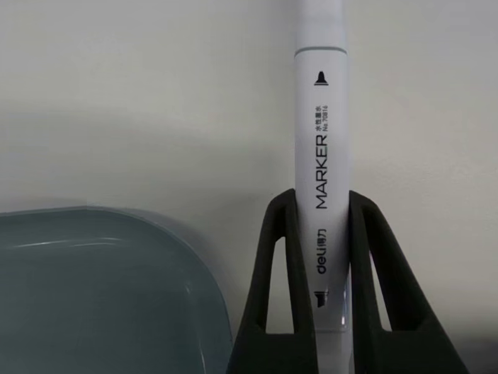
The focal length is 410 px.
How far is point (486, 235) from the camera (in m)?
0.17
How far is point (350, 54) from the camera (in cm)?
15.7
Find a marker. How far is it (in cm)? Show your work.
Pixel: (320, 56)
Edge pixels: (296, 195), (348, 195)
Size in the image = 348 - 296 = 52 px
Actual size: about 1.5 cm
Distance = focal length * actual size / size in the image = 410 * 1.5 / 52 = 11.8 cm
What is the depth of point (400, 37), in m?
0.16
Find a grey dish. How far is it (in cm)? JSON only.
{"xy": [60, 342], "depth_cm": 14.8}
